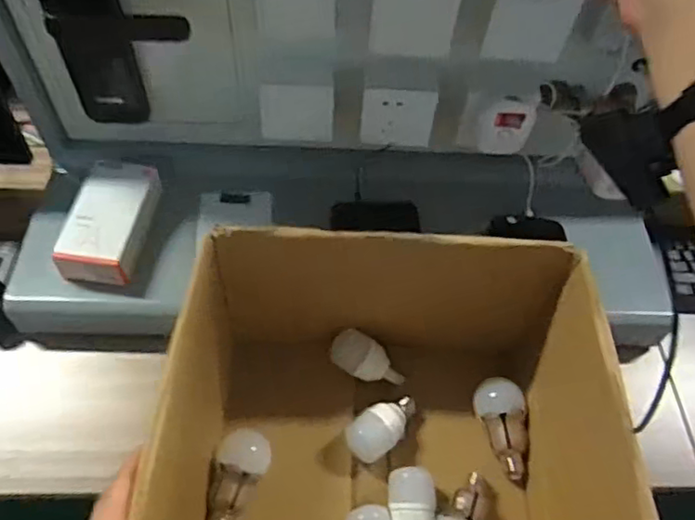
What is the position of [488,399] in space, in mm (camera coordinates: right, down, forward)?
(165, 164, 703)

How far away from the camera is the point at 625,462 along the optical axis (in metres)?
0.493

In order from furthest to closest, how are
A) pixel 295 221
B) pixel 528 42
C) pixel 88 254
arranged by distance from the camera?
1. pixel 295 221
2. pixel 88 254
3. pixel 528 42

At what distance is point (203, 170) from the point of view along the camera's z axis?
830 millimetres

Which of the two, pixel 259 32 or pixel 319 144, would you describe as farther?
pixel 319 144

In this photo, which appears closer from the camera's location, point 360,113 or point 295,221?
point 360,113

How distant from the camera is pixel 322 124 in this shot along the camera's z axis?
0.745 metres

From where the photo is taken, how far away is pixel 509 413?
687mm

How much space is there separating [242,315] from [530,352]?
40.5cm

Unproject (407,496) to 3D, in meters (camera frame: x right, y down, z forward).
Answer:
(0.064, 0.253, 0.644)

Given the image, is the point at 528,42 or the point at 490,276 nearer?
the point at 528,42

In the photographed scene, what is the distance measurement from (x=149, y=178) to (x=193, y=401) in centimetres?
33.7

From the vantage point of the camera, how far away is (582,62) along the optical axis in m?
0.721

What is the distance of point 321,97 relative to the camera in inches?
28.43

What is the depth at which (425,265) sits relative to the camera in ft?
2.555

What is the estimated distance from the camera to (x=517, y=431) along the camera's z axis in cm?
68.4

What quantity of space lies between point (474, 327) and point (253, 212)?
335 millimetres

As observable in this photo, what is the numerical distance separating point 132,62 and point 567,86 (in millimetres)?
539

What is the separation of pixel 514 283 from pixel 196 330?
1.220ft

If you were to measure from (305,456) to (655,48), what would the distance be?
0.539 metres

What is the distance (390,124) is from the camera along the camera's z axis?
73.7cm

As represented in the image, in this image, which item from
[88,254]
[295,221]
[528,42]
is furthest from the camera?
[295,221]

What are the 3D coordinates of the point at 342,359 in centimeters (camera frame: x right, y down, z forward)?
(-0.6, 12.0, 72.4)
